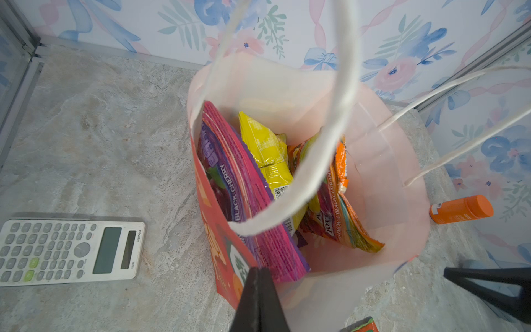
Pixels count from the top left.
(1) How far left or right of the fingertips is the calculator located at (71, 248)?
Solution: 0.266 m left
(2) Distance the end effector must still advance to draw level with the calculator located at (71, 248)?
Solution: 0.130 m
